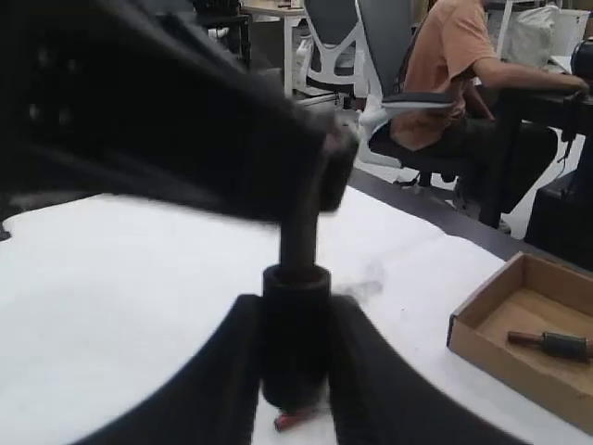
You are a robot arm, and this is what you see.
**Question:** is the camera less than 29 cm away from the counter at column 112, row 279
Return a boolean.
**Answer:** False

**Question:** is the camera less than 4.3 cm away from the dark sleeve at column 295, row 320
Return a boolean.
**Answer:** False

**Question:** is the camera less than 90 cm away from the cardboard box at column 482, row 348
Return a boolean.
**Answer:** True

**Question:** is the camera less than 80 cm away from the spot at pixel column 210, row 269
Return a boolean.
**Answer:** True

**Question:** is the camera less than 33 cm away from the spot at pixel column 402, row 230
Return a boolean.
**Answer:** False

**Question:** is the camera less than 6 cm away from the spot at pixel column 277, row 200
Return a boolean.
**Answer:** False

